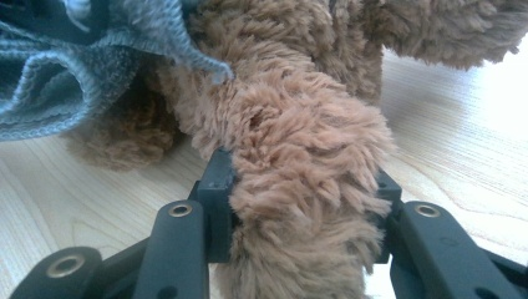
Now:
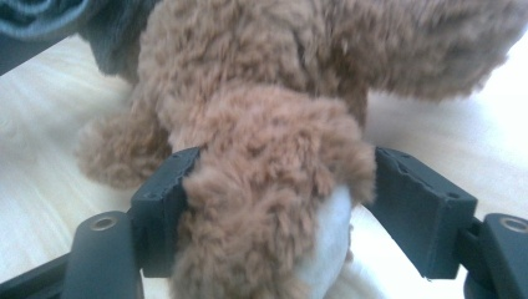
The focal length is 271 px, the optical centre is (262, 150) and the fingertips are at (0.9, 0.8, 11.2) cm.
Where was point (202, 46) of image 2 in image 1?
out of view
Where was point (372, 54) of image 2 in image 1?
[413, 7]
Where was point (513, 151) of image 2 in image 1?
out of view
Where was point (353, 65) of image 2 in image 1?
[385, 21]
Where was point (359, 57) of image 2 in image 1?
[396, 11]
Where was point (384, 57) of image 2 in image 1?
[426, 10]
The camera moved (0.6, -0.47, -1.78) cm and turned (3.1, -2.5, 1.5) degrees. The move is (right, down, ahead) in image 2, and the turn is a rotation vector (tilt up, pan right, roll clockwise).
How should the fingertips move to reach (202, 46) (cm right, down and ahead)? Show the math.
Same point in image 1: out of view, so can't triangulate
Depth by eye ≈ 10.2 cm
Right of the camera = (x - centre x) * depth / focal length = (202 - 262) * 10.2 / 271 = -2.3 cm
Down from the camera = (y - centre y) * depth / focal length = (46 - 150) * 10.2 / 271 = -3.9 cm
From the fingertips = (right, down, depth) - fingertips = (-2.3, -3.9, 10.2) - (0.9, 0.8, 11.2) = (-3.2, -4.7, -1.0) cm
Is that point where the fingertips would close? no
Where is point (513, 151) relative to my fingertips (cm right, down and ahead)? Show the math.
Same point in image 1: out of view, so can't triangulate
Depth by eye ≈ 15.8 cm
Right of the camera ≈ 14.8 cm
Down from the camera ≈ 0.1 cm
From the fingertips = (right, down, depth) - fingertips = (14.8, 0.1, 15.8) - (0.9, 0.8, 11.2) = (13.9, -0.7, 4.6) cm
Is that point where the fingertips would close? no
